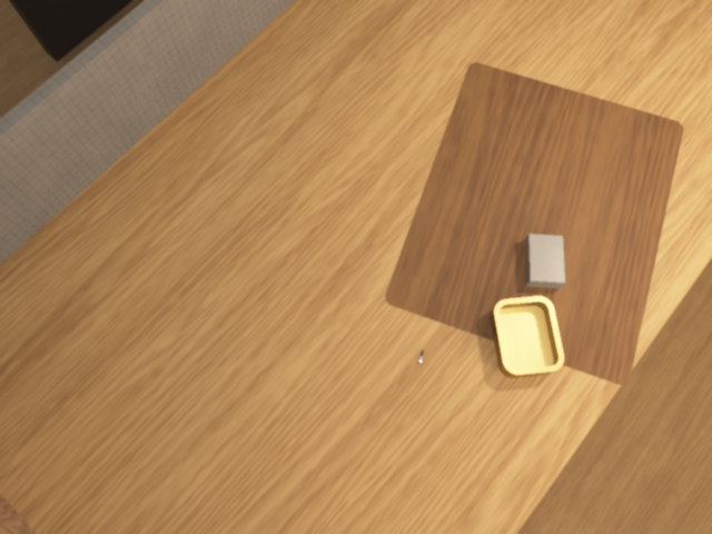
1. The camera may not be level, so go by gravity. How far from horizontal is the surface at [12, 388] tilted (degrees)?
0
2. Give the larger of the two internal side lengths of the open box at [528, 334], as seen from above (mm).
90
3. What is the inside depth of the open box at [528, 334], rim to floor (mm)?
24
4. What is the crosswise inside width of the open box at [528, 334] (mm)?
68
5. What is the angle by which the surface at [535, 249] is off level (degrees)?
1
